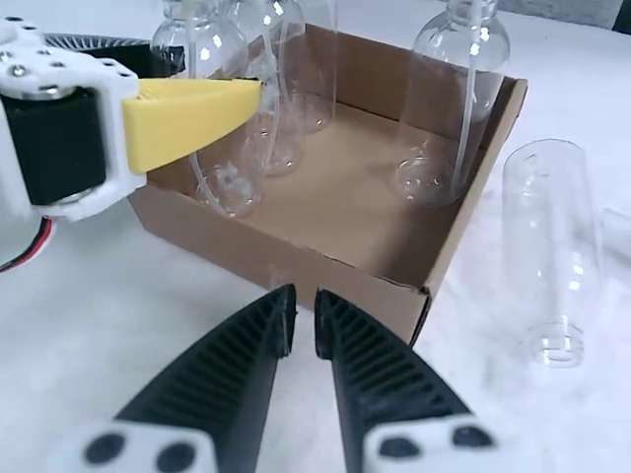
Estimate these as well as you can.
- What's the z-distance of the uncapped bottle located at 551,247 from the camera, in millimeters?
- about 254 mm
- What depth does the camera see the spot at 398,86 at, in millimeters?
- about 317 mm
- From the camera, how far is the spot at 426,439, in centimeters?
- about 8 cm
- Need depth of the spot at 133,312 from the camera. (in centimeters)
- about 23 cm
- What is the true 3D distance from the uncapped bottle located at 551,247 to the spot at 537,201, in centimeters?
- about 3 cm
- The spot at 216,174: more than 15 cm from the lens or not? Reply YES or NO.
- YES
